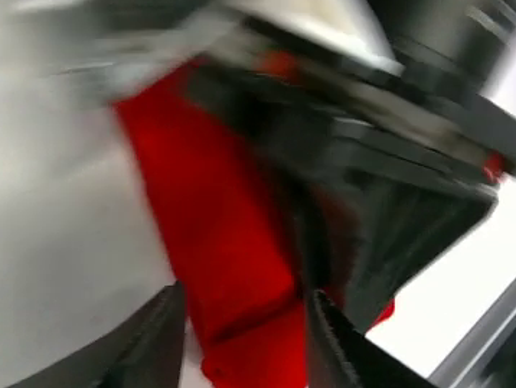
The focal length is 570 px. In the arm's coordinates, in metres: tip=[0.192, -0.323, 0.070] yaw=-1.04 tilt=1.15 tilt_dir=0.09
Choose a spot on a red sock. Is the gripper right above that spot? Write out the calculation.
Red sock: pixel (215, 208)
Going straight down, the gripper lands at: (130, 295)
Error right in the picture ~ 0.029 m
Error up in the picture ~ 0.032 m
Picture right, in the arm's axes = (cos(yaw), sin(yaw)) = (cos(-1.04), sin(-1.04)) = (0.506, -0.862)
Picture up, in the arm's axes = (-sin(yaw), cos(yaw)) = (0.862, 0.506)
Move = error right * picture right + error up * picture up = 0.029 * (0.506, -0.862) + 0.032 * (0.862, 0.506) = (0.042, -0.009) m
Target = tip + move = (0.192, -0.323) + (0.042, -0.009) = (0.234, -0.332) m
Distance to move = sqrt(0.042**2 + (-0.009)**2) = 0.043 m
Lined up (within 0.02 m)? 0.043 >= 0.02, so no
